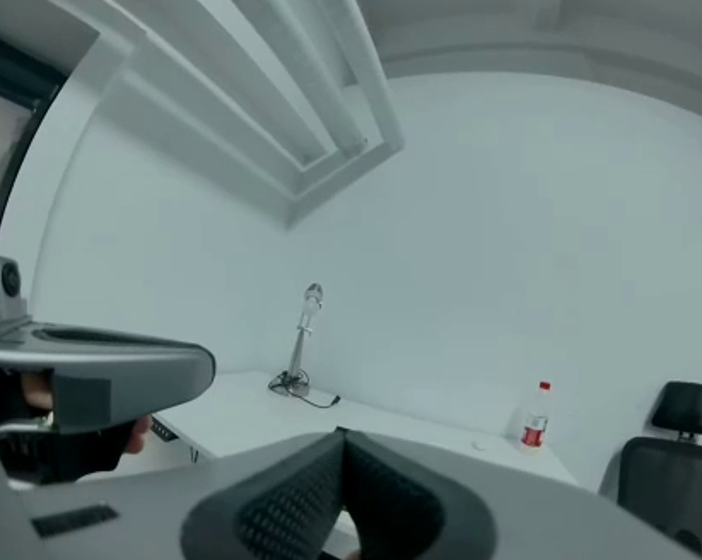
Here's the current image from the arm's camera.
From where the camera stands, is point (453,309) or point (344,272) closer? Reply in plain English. Of point (453,309) and point (344,272), the shallower in depth is point (453,309).
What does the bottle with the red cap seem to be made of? It seems to be made of clear plastic.
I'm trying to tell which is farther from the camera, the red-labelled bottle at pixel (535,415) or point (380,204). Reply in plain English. Ranking the red-labelled bottle at pixel (535,415) and point (380,204) by depth, the farther comes out as point (380,204).
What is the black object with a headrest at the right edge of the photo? It is an office chair.
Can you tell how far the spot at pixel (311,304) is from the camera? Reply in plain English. The estimated depth of the spot at pixel (311,304) from the camera is 768mm.
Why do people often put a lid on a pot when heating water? A lid keeps the heat in, so the water boils faster.
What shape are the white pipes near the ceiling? Long and cylindrical.
